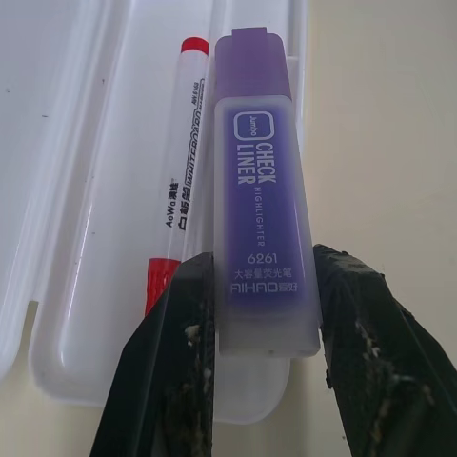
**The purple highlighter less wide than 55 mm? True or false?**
True

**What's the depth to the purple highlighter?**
About 89 mm

